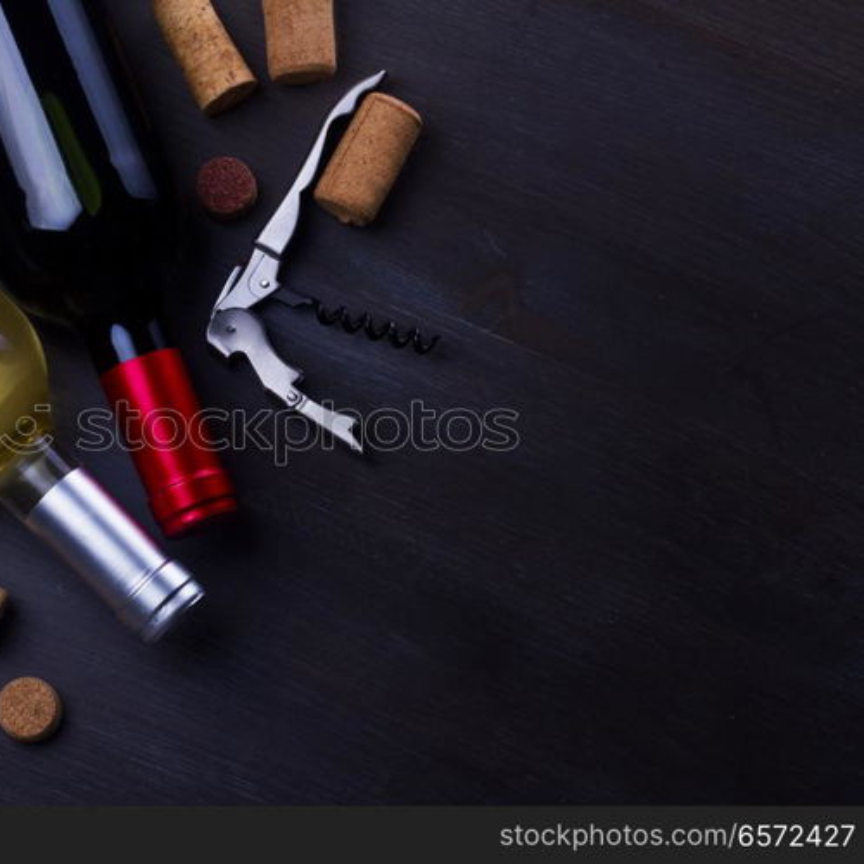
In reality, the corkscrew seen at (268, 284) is 7.2 cm wide.
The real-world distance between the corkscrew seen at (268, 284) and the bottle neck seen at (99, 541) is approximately 12.1 cm.
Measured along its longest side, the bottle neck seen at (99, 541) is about 6.7 cm.
